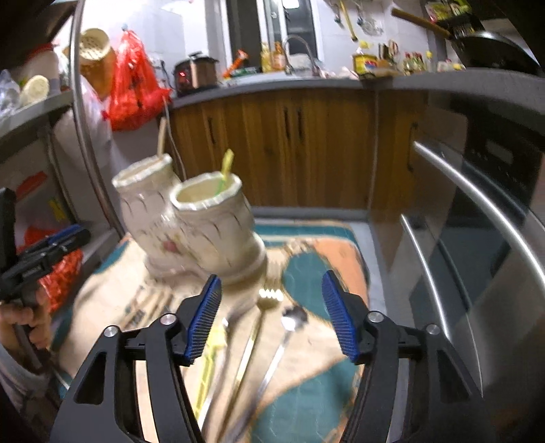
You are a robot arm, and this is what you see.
Please tell me the depth of the gold fork at [254, 336] as seen from the camera. Report lengths in inches.
That's 7.7 in.

What's the camera's distance to the shorter holder at [218, 224]? Report lengths in inches.
Estimated at 8.1 in.

How much farther away does the point at [208, 102] sit than the printed cloth at [317, 344]? Report lengths in inches.
29.3 in, approximately.

